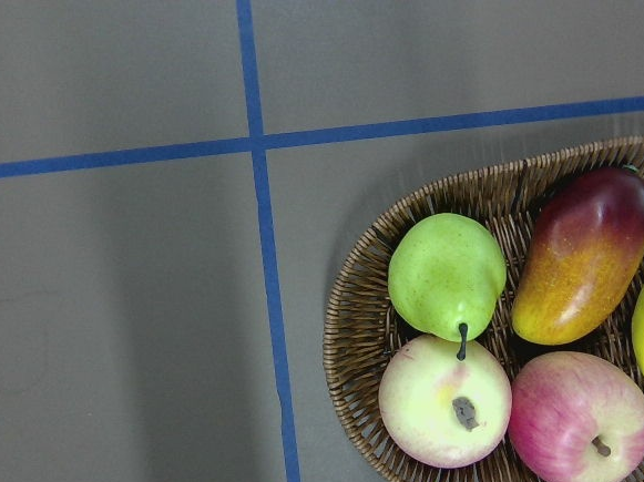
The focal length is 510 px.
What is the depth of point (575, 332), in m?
0.32
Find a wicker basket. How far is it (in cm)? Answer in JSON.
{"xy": [504, 194], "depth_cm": 34.1}
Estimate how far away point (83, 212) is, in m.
0.37
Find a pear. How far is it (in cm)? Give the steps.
Location: (448, 265)
Opposite edges: (415, 327), (482, 225)
Apparent size = √((482 - 415)² + (327 - 225)²) = 122 px
Real size ≈ 7.4 cm
Distance from the camera = focal length · real size / apparent size = 510 · 7.4 / 122 = 30.9 cm
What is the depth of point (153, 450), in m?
0.38
